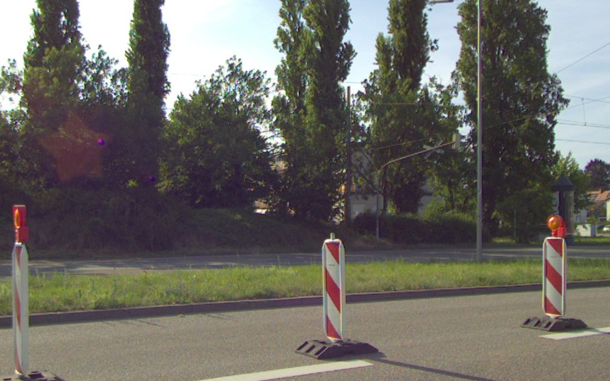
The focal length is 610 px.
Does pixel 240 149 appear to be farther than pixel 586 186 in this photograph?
No

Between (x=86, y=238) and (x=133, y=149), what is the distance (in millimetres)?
5956

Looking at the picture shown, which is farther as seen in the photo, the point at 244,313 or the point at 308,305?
the point at 308,305

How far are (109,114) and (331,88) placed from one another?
94.1ft

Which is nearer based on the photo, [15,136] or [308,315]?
[308,315]

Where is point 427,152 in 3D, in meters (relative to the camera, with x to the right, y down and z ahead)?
(7.25, -2.16, 39.11)

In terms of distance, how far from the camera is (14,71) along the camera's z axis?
97.1 ft

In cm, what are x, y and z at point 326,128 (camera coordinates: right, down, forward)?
(131, -413, 4390)

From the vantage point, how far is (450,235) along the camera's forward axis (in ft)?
142

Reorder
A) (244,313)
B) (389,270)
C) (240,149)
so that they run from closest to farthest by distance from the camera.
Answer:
(244,313) → (389,270) → (240,149)

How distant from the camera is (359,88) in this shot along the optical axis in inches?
1604

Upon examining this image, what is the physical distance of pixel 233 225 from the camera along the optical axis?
32.0 metres

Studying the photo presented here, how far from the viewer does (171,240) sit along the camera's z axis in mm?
28238

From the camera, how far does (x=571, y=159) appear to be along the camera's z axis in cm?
8264

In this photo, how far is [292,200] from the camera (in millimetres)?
35843

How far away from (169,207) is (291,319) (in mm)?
22440

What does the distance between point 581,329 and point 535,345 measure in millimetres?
1656

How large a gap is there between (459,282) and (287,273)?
132 inches

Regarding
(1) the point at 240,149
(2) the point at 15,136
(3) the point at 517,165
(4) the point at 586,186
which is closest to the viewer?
(2) the point at 15,136

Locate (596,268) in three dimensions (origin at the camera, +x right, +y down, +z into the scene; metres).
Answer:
(6.72, 1.78, 15.63)

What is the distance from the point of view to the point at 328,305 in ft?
22.4

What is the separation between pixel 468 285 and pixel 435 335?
17.2 ft

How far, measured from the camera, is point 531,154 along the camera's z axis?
57.0 m
